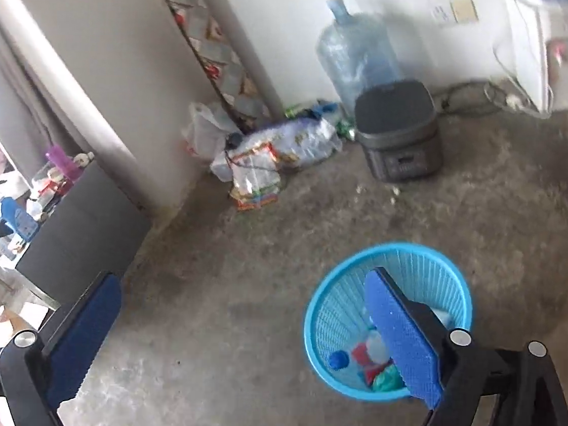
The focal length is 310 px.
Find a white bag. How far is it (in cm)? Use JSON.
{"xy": [205, 136], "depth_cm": 133.1}
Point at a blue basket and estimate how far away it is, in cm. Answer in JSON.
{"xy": [425, 275], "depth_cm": 42.5}
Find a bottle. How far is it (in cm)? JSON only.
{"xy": [355, 51], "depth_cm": 89.0}
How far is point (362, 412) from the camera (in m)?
0.445
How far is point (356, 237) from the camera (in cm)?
76.9
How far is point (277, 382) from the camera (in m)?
0.580
